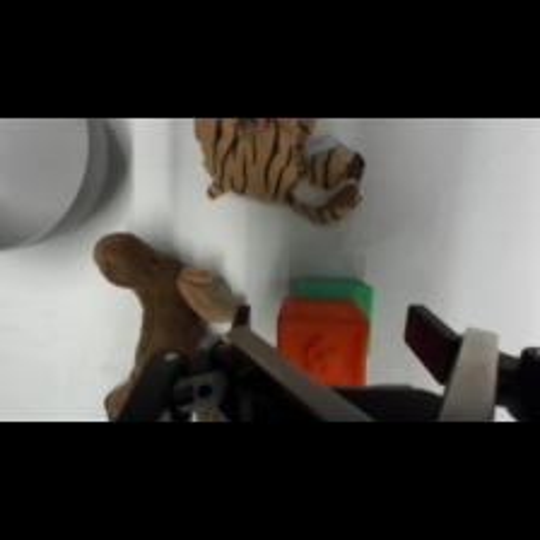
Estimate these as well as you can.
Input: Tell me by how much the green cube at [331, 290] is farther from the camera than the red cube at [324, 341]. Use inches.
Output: 2
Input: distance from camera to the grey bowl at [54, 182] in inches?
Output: 11
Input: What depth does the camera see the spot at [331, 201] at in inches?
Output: 8
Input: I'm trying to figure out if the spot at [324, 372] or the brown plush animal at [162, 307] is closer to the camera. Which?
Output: spot at [324, 372]
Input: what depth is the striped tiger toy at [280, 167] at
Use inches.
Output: 8
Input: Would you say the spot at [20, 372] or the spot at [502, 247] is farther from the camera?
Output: spot at [20, 372]
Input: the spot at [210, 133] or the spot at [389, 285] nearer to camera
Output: spot at [210, 133]
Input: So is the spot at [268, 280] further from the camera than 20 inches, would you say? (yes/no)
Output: no
